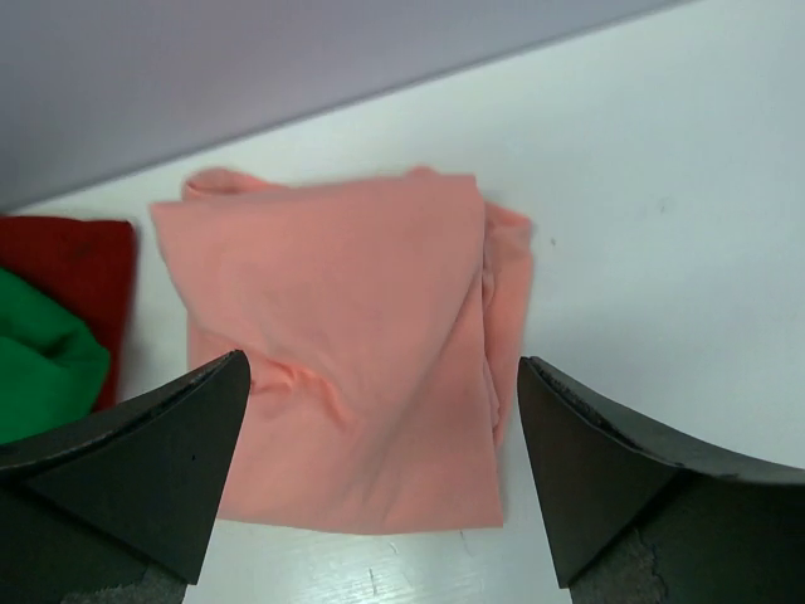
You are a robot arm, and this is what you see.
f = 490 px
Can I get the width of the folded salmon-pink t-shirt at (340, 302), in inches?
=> 8.6 in
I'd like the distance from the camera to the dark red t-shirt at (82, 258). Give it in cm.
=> 33.1 cm
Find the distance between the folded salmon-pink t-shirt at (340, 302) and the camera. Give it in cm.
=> 30.2 cm
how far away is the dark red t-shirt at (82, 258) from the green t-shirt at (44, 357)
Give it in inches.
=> 3.2 in
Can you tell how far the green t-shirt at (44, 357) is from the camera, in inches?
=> 11.0 in
